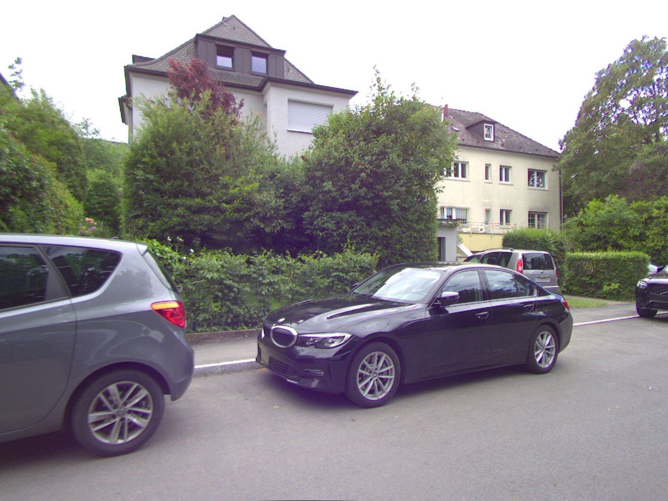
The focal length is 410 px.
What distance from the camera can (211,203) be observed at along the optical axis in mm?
10997

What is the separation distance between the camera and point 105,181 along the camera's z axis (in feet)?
74.3

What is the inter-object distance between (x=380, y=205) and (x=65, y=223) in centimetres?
811

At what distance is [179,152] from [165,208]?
199 centimetres

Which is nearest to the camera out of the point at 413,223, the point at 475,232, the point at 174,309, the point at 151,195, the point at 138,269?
the point at 138,269

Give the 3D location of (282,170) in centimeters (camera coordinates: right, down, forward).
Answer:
(-163, -239, 1279)

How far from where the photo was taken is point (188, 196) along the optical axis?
11.1m

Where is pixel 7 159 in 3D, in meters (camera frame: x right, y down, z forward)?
(-4.66, -1.25, 5.61)

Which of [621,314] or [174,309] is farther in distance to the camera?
[621,314]

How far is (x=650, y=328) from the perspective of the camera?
899 centimetres

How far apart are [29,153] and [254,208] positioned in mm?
6099

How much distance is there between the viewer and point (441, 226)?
55.5 feet

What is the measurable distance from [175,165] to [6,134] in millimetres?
5082

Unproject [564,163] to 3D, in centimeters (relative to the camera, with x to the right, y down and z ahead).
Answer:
(1494, -545, 2773)

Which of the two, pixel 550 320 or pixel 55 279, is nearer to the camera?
pixel 55 279

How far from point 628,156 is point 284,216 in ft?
76.8

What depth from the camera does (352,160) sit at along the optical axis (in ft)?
37.7

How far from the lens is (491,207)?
94.3ft

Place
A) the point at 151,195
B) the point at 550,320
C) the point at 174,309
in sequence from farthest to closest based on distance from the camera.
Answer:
1. the point at 151,195
2. the point at 550,320
3. the point at 174,309

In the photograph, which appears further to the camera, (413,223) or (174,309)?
(413,223)

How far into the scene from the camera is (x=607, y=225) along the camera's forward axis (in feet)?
74.1

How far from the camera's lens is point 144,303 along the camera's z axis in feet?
10.1

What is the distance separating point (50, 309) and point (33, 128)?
6.09 m
